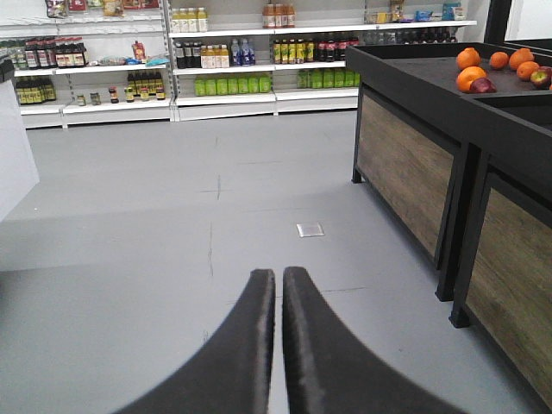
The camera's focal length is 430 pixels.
Tell me the distance from the camera to the point at <415, 176>.
a. 1.7 meters
b. 0.8 meters
c. 0.4 meters
-> a.
Tell me the distance from the camera to the point at <146, 16>.
a. 36.8 meters
b. 17.4 meters
c. 8.2 meters
d. 3.9 meters
-> d.
Tell me the distance from the camera to the point at <519, 316>.
a. 0.7 meters
b. 1.6 meters
c. 0.5 meters
d. 1.1 meters
-> d.
Tell me the distance from the camera to the point at <456, 255>.
a. 2.7 meters
b. 1.5 meters
c. 0.8 meters
-> b.
Tell me the distance from the camera to the point at <392, 341>.
a. 1.4 meters
b. 2.4 meters
c. 0.8 meters
-> a.
Tell me the distance from the camera to the point at <432, 216>.
a. 2.7 meters
b. 1.6 meters
-> b.
How far away from the viewer does the point at <185, 317> sit?
a. 1.0 meters
b. 1.5 meters
-> b.
